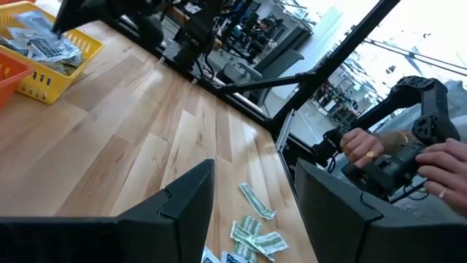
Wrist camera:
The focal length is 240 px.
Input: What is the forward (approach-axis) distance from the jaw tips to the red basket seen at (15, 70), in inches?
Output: 6.4
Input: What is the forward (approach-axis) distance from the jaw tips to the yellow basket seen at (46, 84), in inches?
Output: 7.6
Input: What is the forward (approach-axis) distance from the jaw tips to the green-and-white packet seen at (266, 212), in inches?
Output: 10.5
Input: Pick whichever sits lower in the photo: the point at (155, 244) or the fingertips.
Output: the point at (155, 244)
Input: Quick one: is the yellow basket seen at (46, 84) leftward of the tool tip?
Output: yes
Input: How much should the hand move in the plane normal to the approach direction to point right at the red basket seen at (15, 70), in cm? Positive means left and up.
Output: (24.6, 3.3)
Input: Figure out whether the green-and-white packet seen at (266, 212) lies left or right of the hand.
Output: right
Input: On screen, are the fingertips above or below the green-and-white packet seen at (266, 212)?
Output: above
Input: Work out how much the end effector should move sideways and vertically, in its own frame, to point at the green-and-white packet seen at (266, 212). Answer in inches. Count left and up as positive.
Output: (-1.9, -9.2)
